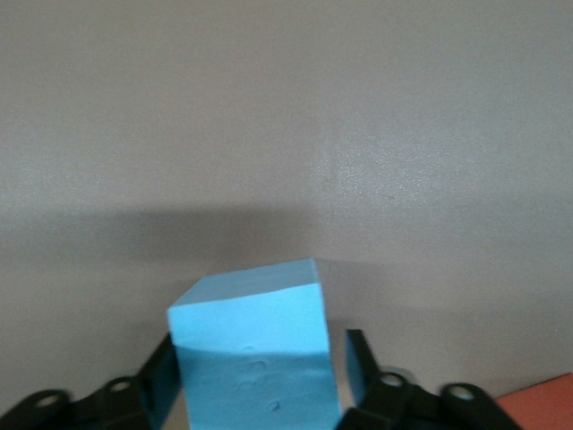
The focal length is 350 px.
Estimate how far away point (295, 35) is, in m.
0.186
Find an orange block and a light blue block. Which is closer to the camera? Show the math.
Orange block: pixel (542, 407), depth ≈ 18.0 cm
Light blue block: pixel (249, 335), depth ≈ 13.3 cm
Compare the depths: 13.3 < 18.0
Closer: light blue block
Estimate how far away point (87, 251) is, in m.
0.191
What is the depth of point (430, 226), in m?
0.190
